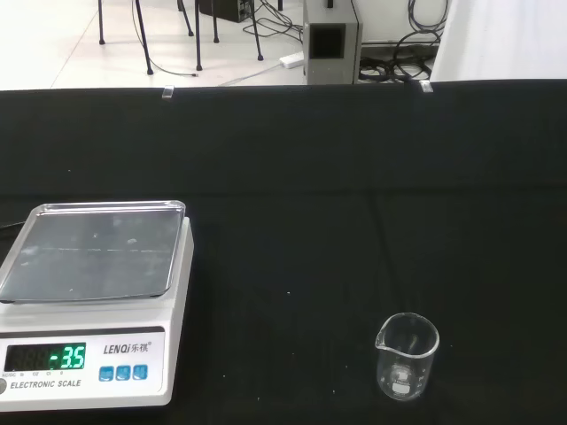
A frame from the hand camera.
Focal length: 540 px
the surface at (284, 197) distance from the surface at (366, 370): 11.9 inches.
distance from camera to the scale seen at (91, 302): 21.7 inches.
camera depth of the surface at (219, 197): 31.0 inches.
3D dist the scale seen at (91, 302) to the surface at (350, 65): 75.3 inches.
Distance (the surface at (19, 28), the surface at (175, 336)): 120.2 inches.
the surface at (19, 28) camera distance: 119.6 inches.
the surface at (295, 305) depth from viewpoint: 25.0 inches.
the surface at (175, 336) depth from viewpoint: 22.2 inches.
